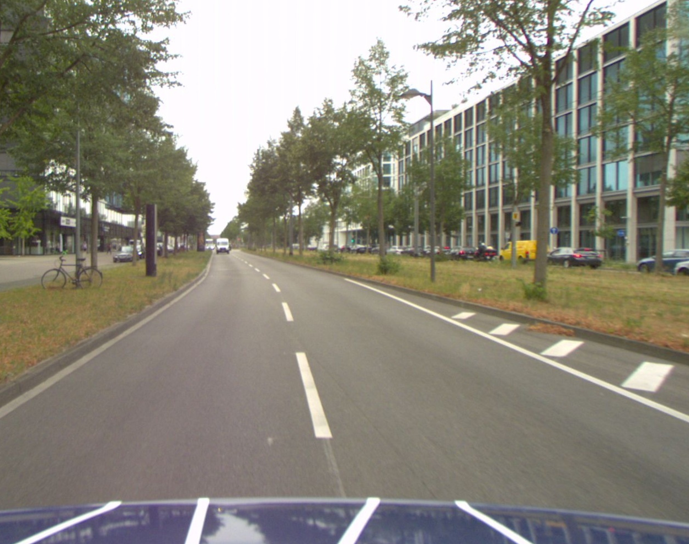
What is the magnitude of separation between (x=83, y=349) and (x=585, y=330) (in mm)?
7685

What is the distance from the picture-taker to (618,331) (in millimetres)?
9226

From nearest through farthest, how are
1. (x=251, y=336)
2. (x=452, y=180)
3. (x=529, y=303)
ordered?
(x=251, y=336) < (x=529, y=303) < (x=452, y=180)

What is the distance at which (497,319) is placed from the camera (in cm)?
1098

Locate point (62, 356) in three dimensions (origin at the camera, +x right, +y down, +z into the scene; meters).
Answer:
(-3.81, 1.18, 6.12)

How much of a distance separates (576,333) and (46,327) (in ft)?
28.5

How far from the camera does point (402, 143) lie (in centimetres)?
2209

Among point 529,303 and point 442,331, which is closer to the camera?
point 442,331

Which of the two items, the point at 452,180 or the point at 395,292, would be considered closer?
the point at 395,292

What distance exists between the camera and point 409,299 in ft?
47.8

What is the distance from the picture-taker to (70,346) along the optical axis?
21.6ft

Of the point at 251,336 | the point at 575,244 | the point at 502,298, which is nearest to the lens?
the point at 251,336

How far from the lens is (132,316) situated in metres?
9.72

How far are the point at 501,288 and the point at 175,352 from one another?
1171 centimetres

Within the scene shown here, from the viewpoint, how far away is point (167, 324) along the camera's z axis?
993 centimetres

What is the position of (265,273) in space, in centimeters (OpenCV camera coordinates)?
(-419, 9, 2530)

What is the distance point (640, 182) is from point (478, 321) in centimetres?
5573

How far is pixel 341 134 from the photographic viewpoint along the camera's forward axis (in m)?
19.5

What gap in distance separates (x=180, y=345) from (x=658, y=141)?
22711 mm

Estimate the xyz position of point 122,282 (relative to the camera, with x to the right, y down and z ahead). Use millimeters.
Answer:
(-8180, 434, 17088)

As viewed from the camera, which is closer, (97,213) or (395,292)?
(395,292)

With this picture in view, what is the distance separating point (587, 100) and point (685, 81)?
4674cm

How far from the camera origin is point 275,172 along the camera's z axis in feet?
131
